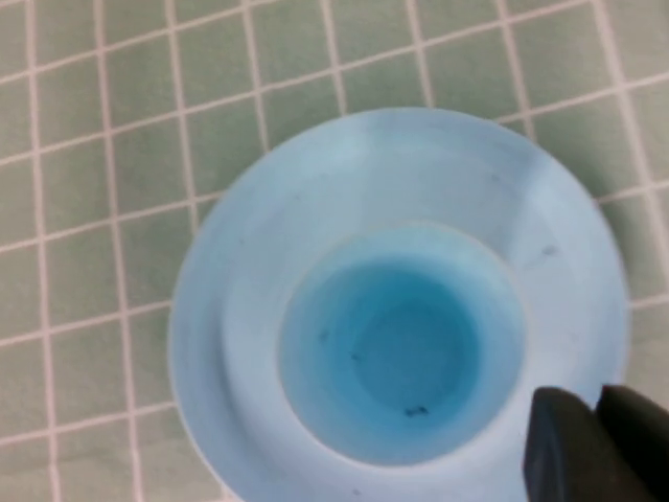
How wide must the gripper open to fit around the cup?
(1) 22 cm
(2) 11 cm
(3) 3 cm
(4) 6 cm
(2)
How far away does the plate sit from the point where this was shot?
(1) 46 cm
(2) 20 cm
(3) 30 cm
(3)
